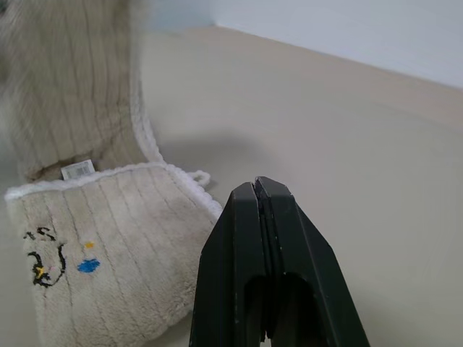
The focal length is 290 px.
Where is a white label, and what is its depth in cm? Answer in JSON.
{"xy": [81, 169], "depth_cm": 21.7}
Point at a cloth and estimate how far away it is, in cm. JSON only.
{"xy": [114, 238], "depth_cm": 17.4}
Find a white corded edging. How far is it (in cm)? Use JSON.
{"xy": [42, 187], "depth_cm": 20.4}
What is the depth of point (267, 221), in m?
0.070
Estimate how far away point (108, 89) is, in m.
0.214
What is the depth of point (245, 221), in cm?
6.8
